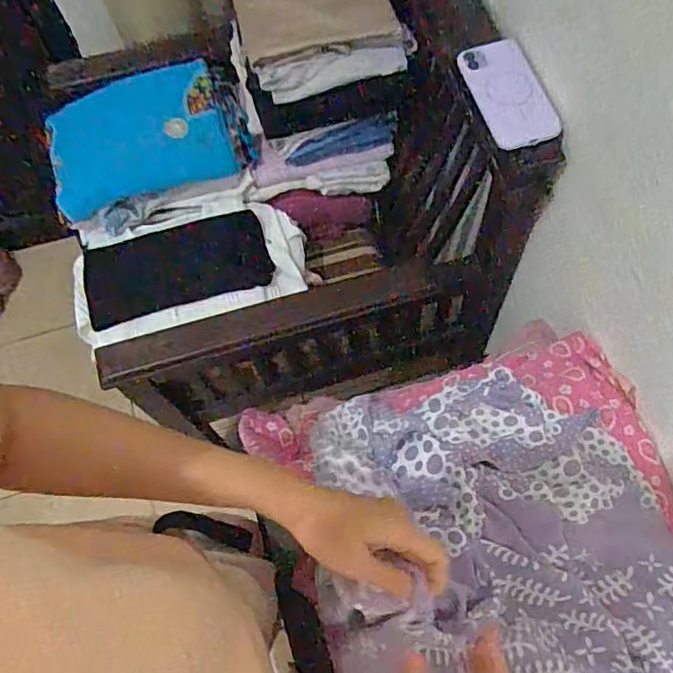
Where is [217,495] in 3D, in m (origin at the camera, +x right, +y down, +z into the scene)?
(-0.079, 0.109, 0.392)

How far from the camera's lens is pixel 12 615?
0.240 m

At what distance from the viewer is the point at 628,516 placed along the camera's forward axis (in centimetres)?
57.7

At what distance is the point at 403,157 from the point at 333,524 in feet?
2.711

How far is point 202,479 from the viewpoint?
0.393 meters

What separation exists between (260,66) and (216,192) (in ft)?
0.794

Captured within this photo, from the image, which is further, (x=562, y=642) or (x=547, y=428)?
(x=547, y=428)

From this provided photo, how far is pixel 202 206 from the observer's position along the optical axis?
1.107 metres

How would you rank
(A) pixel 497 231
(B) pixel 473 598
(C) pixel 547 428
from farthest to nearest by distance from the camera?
(A) pixel 497 231
(C) pixel 547 428
(B) pixel 473 598

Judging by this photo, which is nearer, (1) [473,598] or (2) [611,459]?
(1) [473,598]

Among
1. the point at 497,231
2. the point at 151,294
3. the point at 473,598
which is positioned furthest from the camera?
the point at 151,294

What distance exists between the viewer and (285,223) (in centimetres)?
106.0

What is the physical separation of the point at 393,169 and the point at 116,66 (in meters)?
0.527

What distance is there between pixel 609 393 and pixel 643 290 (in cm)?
19.6

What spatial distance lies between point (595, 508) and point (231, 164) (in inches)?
33.31

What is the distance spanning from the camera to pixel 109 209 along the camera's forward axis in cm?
109.1

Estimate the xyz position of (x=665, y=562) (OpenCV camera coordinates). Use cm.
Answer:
(34.9, 24.0, 56.2)

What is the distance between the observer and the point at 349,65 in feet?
3.058

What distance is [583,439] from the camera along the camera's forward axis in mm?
627

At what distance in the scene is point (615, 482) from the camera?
23.96 inches

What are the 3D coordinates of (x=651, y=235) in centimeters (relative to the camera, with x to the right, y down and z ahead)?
(43.0, -13.3, 77.3)

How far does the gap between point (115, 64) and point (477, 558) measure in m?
1.071

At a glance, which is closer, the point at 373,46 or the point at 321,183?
the point at 373,46
